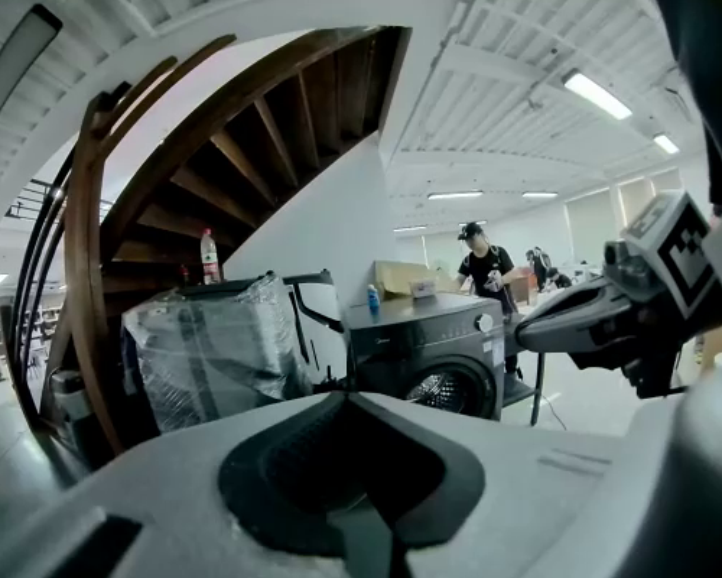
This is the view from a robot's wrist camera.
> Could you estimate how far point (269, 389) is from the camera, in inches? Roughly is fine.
29 in.
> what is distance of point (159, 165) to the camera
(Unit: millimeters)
687 mm.
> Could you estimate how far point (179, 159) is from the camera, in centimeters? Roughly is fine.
70 cm.
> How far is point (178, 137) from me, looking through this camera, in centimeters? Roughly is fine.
69 cm.
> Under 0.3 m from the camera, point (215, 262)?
No.
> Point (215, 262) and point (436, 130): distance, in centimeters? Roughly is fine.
279 cm.
